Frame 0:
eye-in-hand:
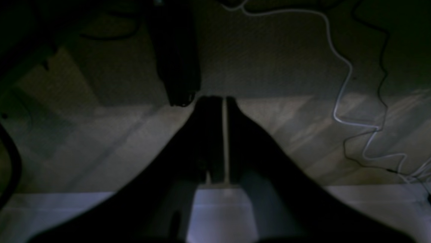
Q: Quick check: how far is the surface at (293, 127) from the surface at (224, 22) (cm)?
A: Approx. 50.1 cm
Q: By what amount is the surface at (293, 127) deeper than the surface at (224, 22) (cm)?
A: Approx. 26.7 cm
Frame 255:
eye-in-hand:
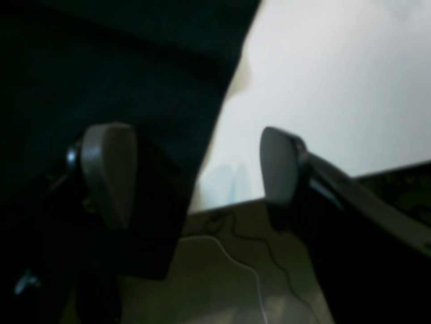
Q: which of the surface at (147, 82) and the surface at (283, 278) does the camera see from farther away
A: The surface at (283, 278)
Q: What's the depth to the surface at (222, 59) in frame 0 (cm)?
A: Approx. 64.9 cm
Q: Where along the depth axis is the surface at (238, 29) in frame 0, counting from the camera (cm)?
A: Approx. 58.9 cm
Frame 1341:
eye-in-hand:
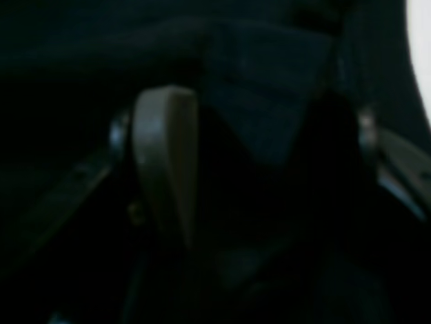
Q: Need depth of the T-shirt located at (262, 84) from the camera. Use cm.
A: Approx. 11.1 cm
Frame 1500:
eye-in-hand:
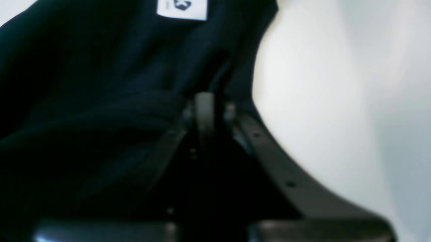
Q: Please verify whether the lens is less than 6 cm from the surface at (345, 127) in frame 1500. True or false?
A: False
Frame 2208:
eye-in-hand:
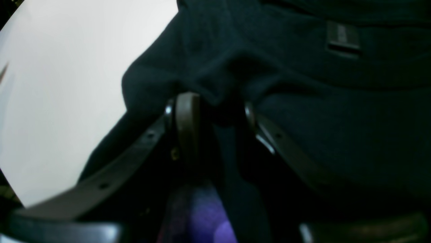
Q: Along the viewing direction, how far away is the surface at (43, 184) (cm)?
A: Approx. 15.5 cm
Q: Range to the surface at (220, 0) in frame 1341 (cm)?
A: Approx. 12.2 cm
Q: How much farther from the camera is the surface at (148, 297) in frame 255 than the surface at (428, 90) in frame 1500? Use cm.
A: 71.5 cm
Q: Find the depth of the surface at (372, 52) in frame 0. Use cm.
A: Approx. 62.7 cm
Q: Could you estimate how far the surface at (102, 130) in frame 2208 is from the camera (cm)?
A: Approx. 16.6 cm
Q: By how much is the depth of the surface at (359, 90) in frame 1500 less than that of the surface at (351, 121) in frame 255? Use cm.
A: 3.6 cm
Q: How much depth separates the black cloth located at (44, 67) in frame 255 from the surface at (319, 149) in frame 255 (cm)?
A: Approx. 3.5 cm
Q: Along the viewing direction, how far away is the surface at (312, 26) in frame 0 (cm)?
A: Approx. 57.9 cm
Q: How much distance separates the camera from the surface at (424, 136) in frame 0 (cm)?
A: Approx. 88.6 cm
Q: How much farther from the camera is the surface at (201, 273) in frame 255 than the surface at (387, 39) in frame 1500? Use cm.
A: 75.6 cm
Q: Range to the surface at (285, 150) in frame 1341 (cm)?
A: Approx. 10.7 cm
